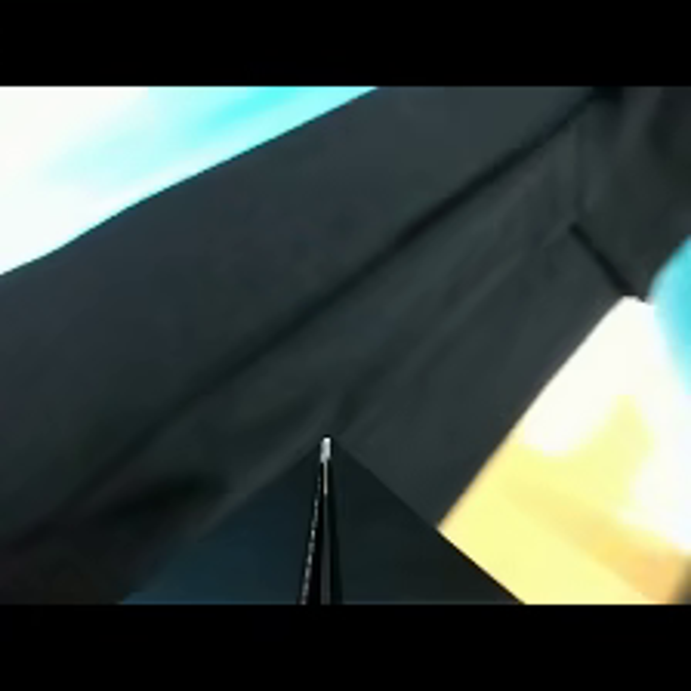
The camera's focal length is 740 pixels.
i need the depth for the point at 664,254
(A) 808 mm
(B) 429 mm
B
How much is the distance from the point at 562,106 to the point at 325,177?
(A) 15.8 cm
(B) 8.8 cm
A
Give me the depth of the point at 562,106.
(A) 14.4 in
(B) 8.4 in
A
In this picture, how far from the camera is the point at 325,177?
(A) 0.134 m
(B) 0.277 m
B
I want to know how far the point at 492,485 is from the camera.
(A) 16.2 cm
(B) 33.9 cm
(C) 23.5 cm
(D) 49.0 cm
B
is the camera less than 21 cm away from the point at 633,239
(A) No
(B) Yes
A
